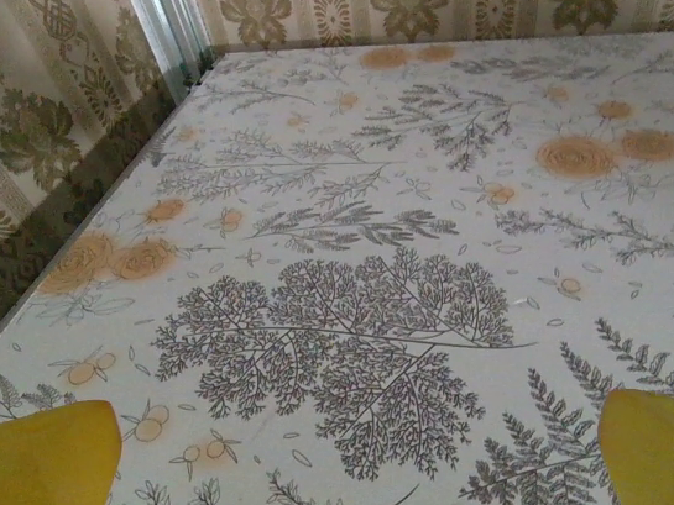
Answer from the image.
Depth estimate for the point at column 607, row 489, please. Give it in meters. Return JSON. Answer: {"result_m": 0.149}
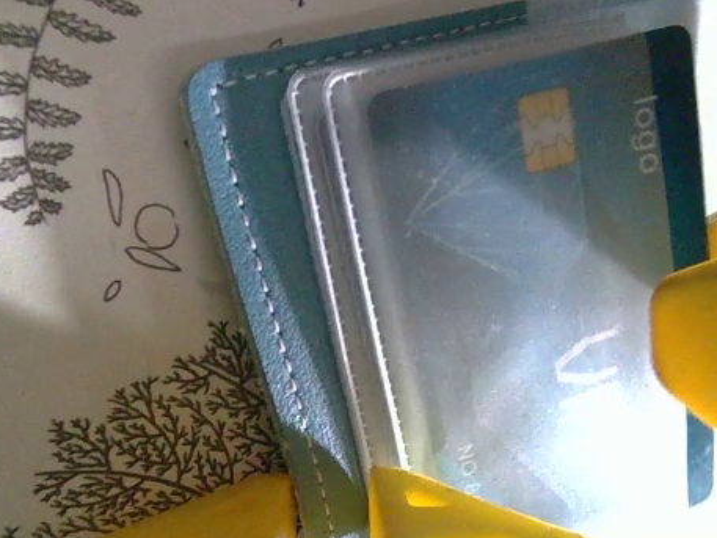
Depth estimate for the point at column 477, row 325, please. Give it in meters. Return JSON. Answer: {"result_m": 0.097}
